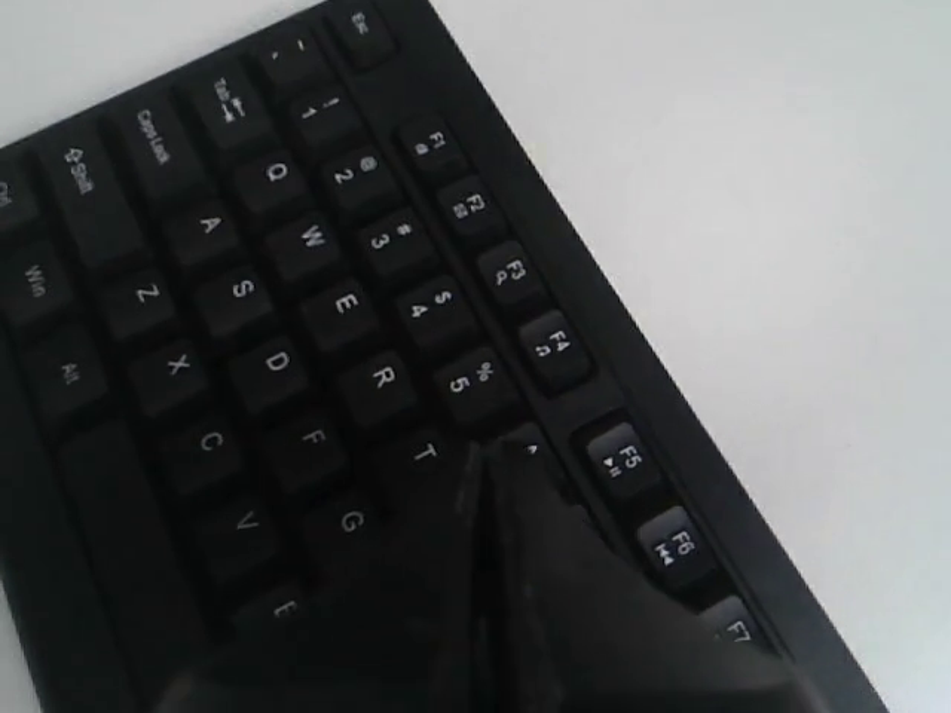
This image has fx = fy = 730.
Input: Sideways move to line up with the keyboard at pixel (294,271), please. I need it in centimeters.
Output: left 4.1 cm
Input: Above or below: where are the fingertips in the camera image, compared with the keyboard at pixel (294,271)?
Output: below
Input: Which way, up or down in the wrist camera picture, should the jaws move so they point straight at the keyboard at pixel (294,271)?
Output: up
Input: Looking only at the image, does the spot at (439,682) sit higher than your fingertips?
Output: no
